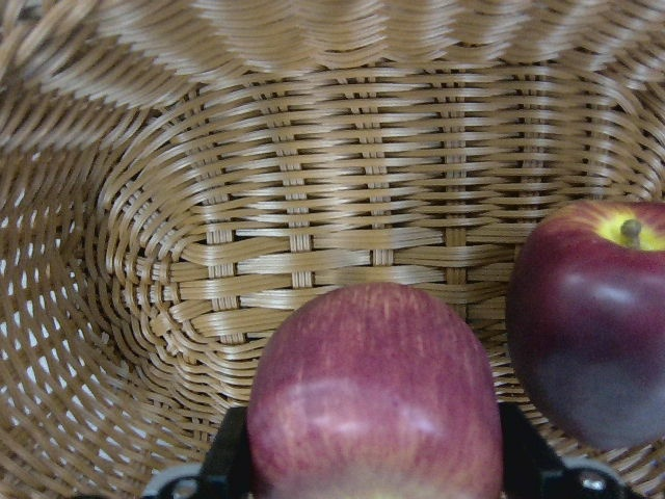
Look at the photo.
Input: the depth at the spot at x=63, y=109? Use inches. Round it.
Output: Maybe 6 in.
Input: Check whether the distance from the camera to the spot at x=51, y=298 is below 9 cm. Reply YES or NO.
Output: NO
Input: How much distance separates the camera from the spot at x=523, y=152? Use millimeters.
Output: Close to 197 mm.
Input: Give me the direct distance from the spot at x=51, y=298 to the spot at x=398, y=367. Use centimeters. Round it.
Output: 15 cm
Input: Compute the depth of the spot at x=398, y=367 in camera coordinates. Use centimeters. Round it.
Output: That's 12 cm.
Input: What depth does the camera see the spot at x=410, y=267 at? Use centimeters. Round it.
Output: I'd estimate 21 cm.
